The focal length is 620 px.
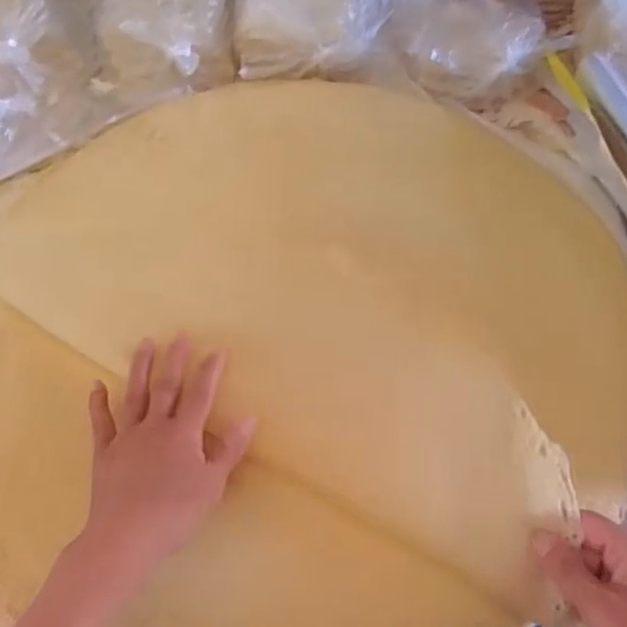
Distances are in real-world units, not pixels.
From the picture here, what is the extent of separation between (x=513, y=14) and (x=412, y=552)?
0.558 metres

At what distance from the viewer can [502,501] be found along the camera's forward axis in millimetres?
424

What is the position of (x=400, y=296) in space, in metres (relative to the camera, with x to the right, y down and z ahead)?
(0.072, -0.015, 0.509)

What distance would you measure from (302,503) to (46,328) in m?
0.250

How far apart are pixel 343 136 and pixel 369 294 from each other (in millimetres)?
216

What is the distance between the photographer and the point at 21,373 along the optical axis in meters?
0.480

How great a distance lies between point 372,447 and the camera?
0.448 meters

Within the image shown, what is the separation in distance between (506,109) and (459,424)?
1.371ft

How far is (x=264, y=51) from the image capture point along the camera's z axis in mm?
659

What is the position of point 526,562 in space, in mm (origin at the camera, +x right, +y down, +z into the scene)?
(136, 158, 408)

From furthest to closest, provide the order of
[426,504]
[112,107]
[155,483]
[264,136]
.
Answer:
[112,107] → [264,136] → [426,504] → [155,483]

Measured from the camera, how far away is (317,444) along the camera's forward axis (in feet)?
1.464

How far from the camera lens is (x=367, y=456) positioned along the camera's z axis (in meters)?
0.447

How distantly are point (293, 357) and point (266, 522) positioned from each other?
11.6 cm

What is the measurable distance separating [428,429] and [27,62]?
22.09 inches

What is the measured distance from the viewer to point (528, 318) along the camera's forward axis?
0.518 metres

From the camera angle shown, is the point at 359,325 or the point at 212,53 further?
the point at 212,53

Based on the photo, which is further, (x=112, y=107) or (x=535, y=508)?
(x=112, y=107)

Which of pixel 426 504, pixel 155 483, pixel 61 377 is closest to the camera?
pixel 155 483

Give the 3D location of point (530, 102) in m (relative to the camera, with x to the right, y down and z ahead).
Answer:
(0.248, -0.242, 0.691)

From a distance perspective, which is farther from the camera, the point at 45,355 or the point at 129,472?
the point at 45,355

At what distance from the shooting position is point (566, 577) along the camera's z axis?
37.9 centimetres

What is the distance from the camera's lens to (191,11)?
2.034 feet
